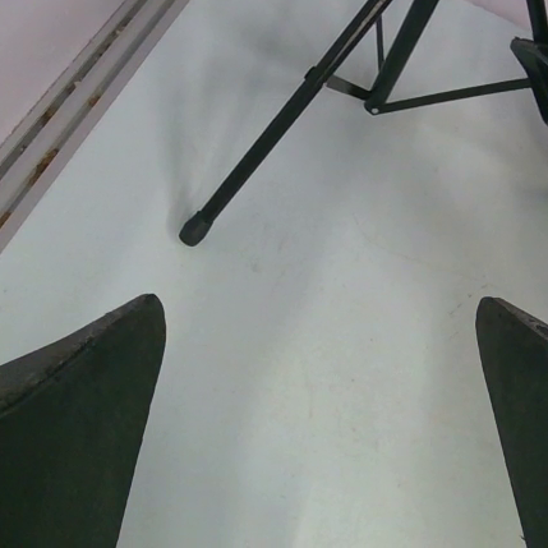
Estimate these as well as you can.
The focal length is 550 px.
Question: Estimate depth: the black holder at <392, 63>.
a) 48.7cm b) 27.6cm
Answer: a)

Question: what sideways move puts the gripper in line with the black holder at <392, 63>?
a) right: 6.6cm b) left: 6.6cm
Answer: a)

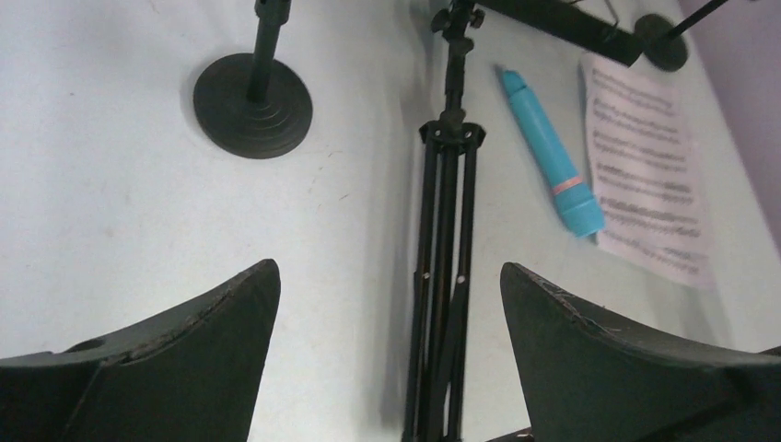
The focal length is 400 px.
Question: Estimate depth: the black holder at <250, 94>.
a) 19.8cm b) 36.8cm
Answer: b)

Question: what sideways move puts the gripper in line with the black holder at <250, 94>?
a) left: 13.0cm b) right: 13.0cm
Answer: a)

